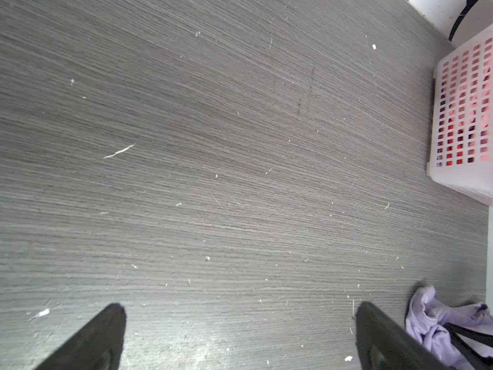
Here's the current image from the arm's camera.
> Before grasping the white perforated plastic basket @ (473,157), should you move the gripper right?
yes
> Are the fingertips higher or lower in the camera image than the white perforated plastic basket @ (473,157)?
lower
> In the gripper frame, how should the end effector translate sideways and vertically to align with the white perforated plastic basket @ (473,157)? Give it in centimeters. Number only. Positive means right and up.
[31.8, -2.8]
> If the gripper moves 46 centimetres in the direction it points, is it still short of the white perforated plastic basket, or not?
no
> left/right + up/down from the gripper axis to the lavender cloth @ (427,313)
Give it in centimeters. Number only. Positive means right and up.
[27.9, -22.8]
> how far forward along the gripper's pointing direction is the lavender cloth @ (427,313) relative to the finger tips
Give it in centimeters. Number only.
16.6
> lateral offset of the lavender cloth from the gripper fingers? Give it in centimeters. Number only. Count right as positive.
27.9
